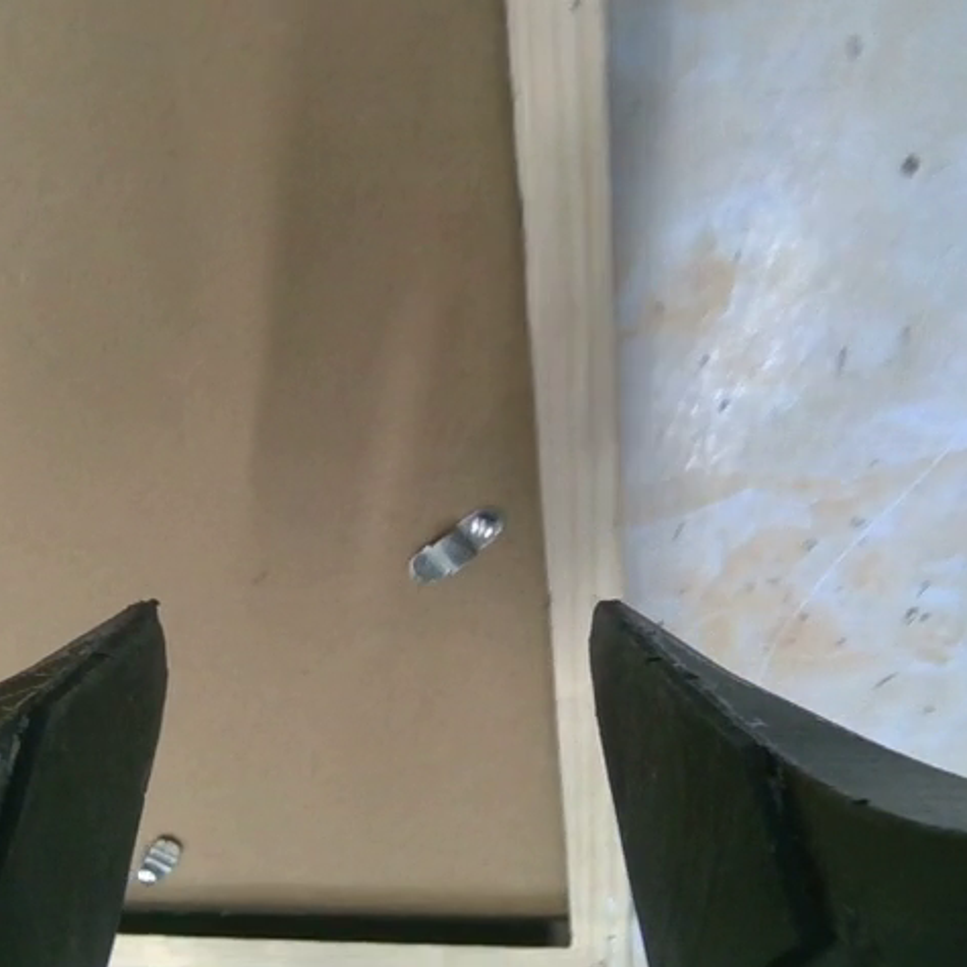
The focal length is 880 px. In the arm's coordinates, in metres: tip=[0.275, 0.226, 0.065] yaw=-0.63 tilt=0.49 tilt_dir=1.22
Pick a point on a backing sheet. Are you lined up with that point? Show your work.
Backing sheet: pixel (47, 367)
Where the gripper would land: (413, 501)
Offset right in the image ≈ -0.079 m
Offset up in the image ≈ 0.027 m
Image right, in the arm's axes = (cos(yaw), sin(yaw)) = (cos(-0.63), sin(-0.63)) = (0.808, -0.589)
Image up, in the arm's axes = (-sin(yaw), cos(yaw)) = (0.589, 0.808)
Move = offset right × image right + offset up × image up = -0.079 × (0.808, -0.589) + 0.027 × (0.589, 0.808) = (-0.048, 0.068) m
Target = tip + move = (0.275, 0.226) + (-0.048, 0.068) = (0.227, 0.294) m
Length of the move = √((-0.048)² + 0.068²) = 0.083 m
Lined up (within 0.02 m)? 0.083 ≥ 0.02, so no
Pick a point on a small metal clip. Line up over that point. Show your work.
Small metal clip: pixel (459, 546)
Where the gripper would land: (413, 501)
Offset right in the image ≈ 0.011 m
Offset up in the image ≈ -0.010 m
Image right, in the arm's axes = (cos(yaw), sin(yaw)) = (cos(-0.63), sin(-0.63)) = (0.808, -0.589)
Image up, in the arm's axes = (-sin(yaw), cos(yaw)) = (0.589, 0.808)
Move = offset right × image right + offset up × image up = 0.011 × (0.808, -0.589) + (-0.010) × (0.589, 0.808) = (0.003, -0.015) m
Target = tip + move = (0.275, 0.226) + (0.003, -0.015) = (0.278, 0.211) m
Length of the move = √(0.003² + (-0.015)²) = 0.015 m
Lined up before the move (within 0.02 m)? 0.015 < 0.02, so yes
